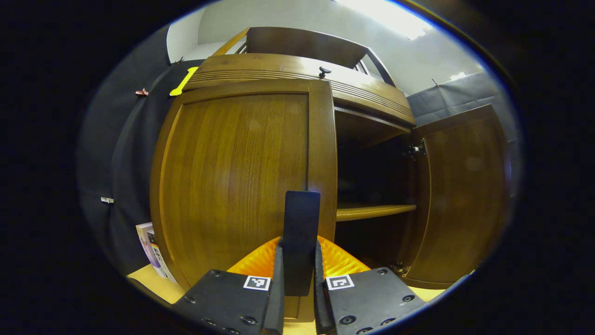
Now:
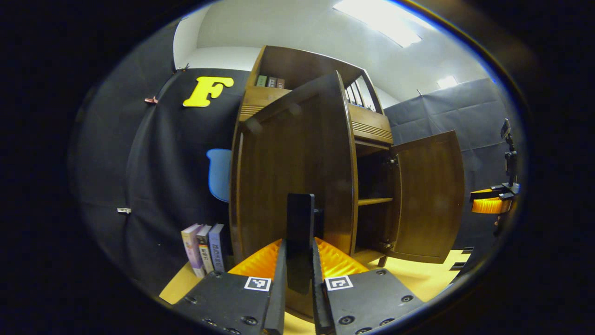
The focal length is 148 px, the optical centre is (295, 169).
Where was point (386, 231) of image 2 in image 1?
[401, 252]
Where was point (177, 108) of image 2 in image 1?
[164, 98]
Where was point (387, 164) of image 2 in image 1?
[409, 155]
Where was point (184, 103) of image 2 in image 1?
[171, 93]
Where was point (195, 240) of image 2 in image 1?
[148, 238]
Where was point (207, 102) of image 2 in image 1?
hidden
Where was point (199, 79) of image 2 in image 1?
[189, 69]
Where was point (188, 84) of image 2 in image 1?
[178, 75]
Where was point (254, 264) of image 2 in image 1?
on the gripper
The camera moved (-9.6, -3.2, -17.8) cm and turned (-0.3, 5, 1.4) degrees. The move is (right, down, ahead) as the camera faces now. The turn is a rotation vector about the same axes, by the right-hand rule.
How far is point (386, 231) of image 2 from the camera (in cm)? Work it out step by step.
Same point in image 1: (401, 252)
Lens distortion: too large to triangulate
Estimated depth ≈ 49.6 cm
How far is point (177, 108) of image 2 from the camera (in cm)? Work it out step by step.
Same point in image 1: (164, 98)
Lens distortion: too large to triangulate
Estimated depth ≈ 60.9 cm
